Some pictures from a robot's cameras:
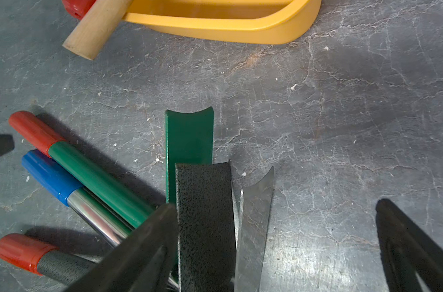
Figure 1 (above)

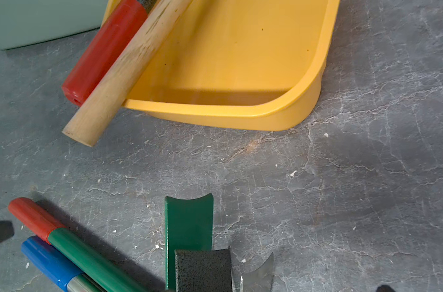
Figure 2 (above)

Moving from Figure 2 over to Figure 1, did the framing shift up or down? down
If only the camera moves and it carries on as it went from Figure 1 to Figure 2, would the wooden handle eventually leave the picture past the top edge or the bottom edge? the bottom edge
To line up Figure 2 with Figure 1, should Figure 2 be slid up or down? up
